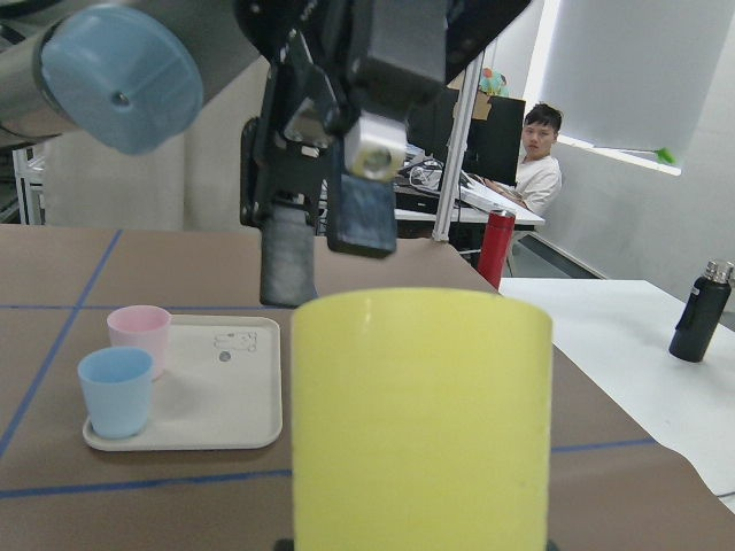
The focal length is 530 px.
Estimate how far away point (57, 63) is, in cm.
24.8
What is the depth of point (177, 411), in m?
0.63
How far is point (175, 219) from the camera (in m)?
1.10
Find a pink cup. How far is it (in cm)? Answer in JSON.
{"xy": [139, 320], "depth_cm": 69.0}
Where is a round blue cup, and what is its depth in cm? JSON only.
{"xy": [121, 419], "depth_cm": 55.4}
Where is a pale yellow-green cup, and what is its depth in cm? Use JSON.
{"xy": [422, 385], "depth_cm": 11.2}
